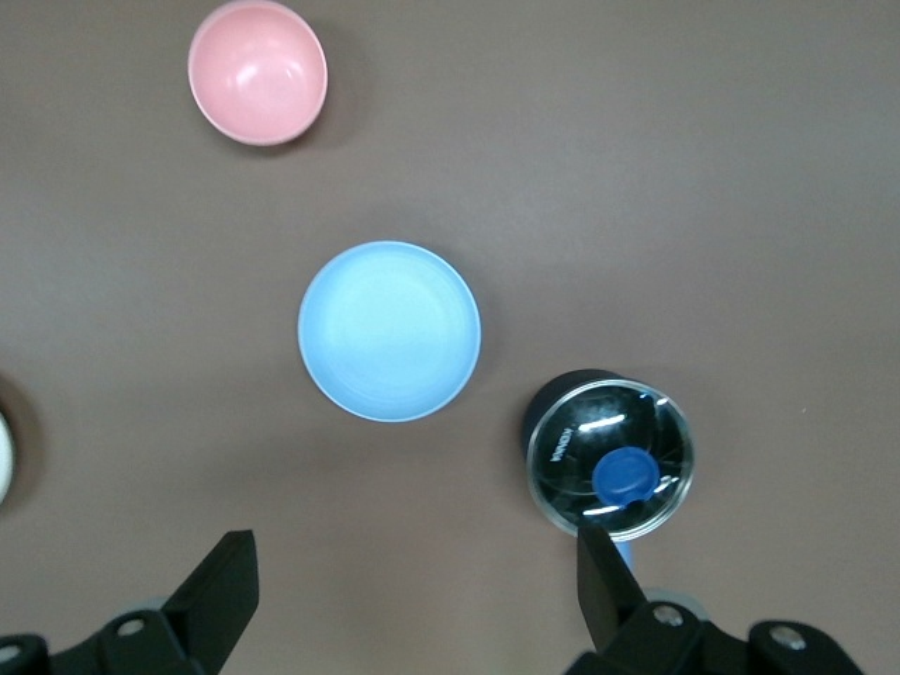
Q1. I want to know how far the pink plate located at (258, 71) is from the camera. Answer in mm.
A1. The camera is 572 millimetres from the pink plate located at (258, 71).

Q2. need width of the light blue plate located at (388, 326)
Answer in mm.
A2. Somewhere near 199 millimetres.

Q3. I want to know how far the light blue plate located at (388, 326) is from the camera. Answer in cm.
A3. Looks like 61.1 centimetres.

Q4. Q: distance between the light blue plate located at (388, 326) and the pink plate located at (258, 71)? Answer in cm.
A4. About 30.5 centimetres.

